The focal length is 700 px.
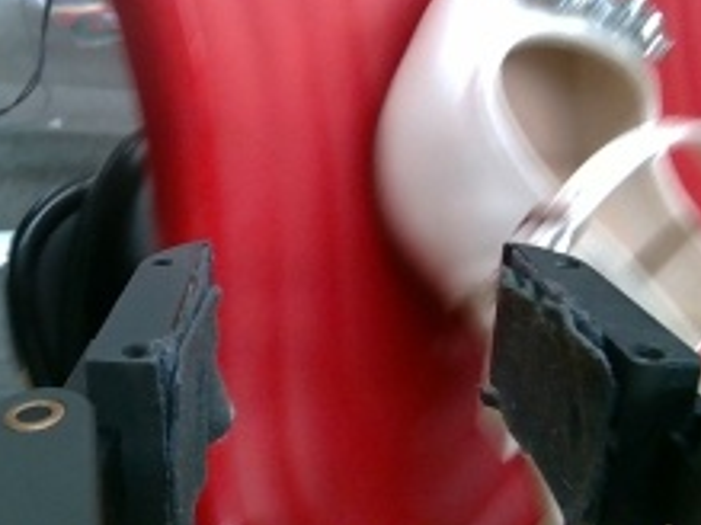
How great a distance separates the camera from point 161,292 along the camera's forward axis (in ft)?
0.295

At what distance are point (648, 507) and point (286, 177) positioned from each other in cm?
13.9

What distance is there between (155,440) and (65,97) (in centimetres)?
178.0

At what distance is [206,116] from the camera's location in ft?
0.589

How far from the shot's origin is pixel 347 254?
210mm

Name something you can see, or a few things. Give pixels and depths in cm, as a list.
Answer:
- blurred sandal (571, 145): 26.9 cm

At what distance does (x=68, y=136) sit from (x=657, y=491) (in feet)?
5.525

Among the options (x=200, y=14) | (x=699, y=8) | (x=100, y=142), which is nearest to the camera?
(x=200, y=14)

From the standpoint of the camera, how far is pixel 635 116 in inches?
10.75

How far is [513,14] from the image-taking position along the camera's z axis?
0.783ft

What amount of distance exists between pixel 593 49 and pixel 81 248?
0.718ft

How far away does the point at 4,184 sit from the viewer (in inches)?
55.28

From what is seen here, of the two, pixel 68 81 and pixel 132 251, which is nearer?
pixel 132 251

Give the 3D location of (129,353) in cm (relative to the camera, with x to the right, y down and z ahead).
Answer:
(-2.5, 1.0, 7.6)

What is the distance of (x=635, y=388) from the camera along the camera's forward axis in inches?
3.03

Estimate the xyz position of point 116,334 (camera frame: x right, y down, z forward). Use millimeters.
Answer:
(-27, 8, 79)

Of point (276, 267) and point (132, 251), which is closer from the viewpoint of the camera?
point (276, 267)

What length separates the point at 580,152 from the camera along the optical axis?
0.270 metres
